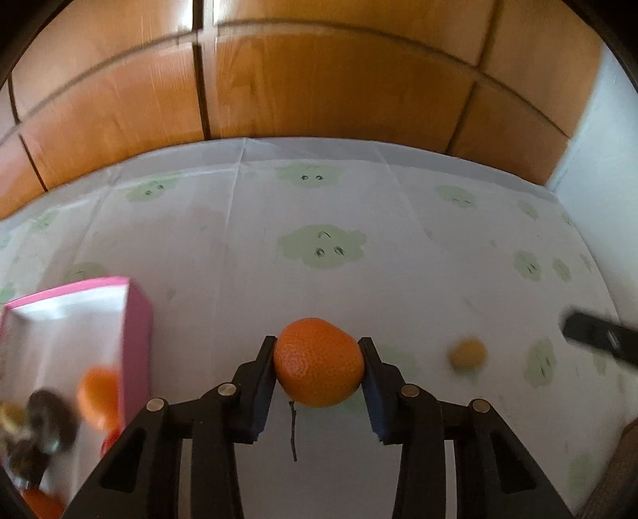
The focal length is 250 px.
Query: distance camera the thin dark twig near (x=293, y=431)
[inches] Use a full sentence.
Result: The range from the camera to the thin dark twig near (x=293, y=431) is 4.4 inches.
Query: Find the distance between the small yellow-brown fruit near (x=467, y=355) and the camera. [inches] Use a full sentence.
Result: The small yellow-brown fruit near (x=467, y=355) appears at a camera distance of 5.1 inches.
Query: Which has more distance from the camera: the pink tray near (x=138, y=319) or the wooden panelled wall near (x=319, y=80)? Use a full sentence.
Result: Of the wooden panelled wall near (x=319, y=80) and the pink tray near (x=138, y=319), the camera is farther from the wooden panelled wall.
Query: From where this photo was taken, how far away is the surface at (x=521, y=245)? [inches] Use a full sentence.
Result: The camera sees the surface at (x=521, y=245) at a depth of 9.1 inches.
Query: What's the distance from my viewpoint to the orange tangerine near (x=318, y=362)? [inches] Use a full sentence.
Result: The range from the camera to the orange tangerine near (x=318, y=362) is 3.4 inches.
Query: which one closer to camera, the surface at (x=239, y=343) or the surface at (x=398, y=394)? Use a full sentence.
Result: Looking at the surface at (x=239, y=343) and the surface at (x=398, y=394), what sits nearer the lens is the surface at (x=398, y=394).
